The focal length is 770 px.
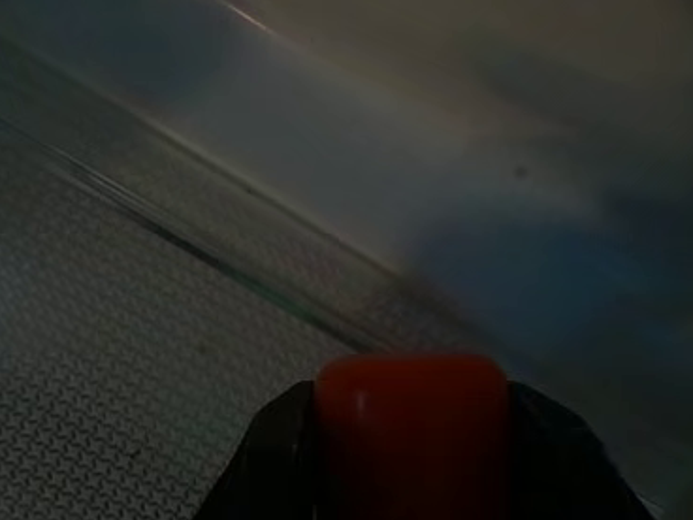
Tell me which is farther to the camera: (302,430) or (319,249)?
(319,249)

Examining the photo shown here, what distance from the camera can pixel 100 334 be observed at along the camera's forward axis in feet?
0.50

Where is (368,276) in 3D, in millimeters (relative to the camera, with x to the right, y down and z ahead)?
(5, 4, 162)

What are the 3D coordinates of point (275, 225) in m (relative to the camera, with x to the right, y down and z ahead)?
(-0.015, -0.007, 0.161)

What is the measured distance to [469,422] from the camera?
0.09 metres

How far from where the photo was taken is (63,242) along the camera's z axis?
154 mm

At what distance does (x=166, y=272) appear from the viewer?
155 mm

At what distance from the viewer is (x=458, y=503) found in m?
0.09

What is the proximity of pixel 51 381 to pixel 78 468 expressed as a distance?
0.02 m

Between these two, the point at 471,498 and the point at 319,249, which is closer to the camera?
the point at 471,498

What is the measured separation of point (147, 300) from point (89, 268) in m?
0.01

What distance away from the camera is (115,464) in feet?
0.48

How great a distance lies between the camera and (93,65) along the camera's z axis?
16.0cm

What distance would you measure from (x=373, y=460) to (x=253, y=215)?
0.272 feet

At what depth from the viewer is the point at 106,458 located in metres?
0.15

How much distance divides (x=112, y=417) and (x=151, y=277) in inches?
1.13

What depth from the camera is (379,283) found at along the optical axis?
16.2 cm

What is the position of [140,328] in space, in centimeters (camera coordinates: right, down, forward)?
(-4.1, 1.4, 15.3)

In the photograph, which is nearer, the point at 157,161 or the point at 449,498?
the point at 449,498

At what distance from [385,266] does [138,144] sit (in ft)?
0.19
